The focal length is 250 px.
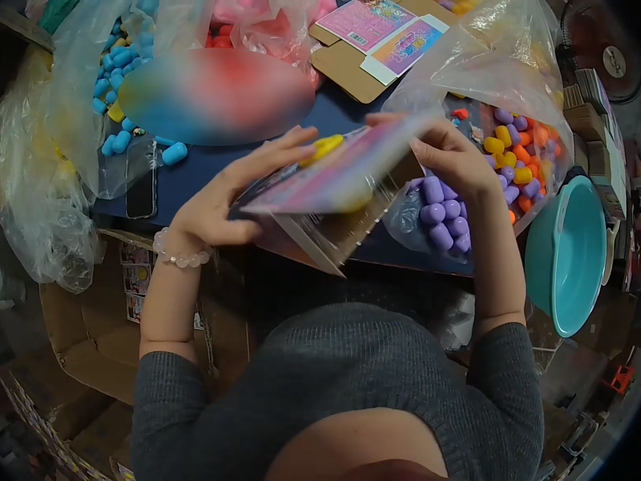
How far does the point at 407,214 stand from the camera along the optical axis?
395 mm

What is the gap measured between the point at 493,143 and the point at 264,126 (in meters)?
0.433

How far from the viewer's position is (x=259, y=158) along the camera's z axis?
0.203 m

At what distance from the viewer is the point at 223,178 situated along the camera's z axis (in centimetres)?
21.0

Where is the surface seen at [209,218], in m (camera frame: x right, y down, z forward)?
(-0.098, -0.020, 0.203)

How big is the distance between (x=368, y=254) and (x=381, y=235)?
0.039m

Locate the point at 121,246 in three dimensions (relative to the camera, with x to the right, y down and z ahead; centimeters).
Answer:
(-82.7, 3.4, 79.4)

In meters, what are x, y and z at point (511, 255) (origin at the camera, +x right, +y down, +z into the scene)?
(0.241, 0.021, 0.243)

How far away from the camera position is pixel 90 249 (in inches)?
13.75

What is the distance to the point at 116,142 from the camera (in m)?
0.336

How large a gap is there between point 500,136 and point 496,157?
59 millimetres

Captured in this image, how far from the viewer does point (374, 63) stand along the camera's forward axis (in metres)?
0.332

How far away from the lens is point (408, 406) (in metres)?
0.183

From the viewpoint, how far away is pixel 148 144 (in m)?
0.357

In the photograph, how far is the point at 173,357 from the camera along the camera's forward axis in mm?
256

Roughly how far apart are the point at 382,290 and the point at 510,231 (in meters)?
0.269
